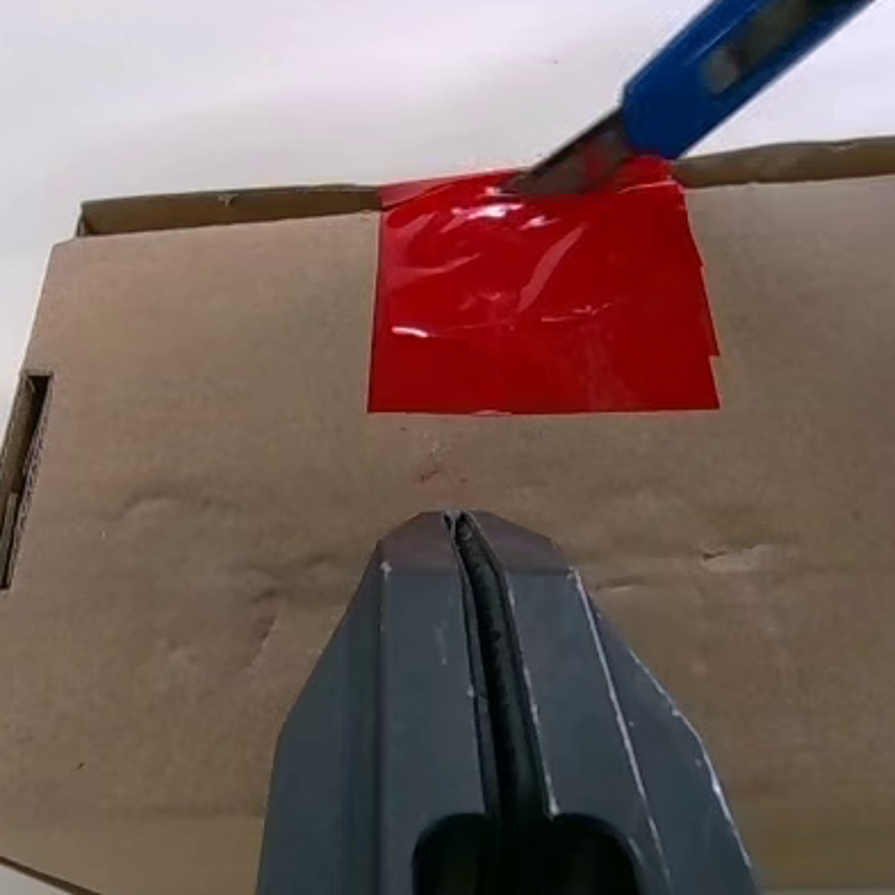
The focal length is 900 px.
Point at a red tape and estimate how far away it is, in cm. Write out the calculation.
Position in the image: (520, 304)
Edge pixels: (376, 292), (701, 284)
Size in pixels = sqrt((701 - 376)^2 + (292 - 284)^2) = 325 px
Physical size ≈ 4.5 cm
Depth = focal length * physical size / size in pixels = 900 * 4.5 / 325 = 12.5 cm
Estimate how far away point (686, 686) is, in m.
0.09
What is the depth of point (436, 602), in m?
0.07
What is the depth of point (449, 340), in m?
0.12
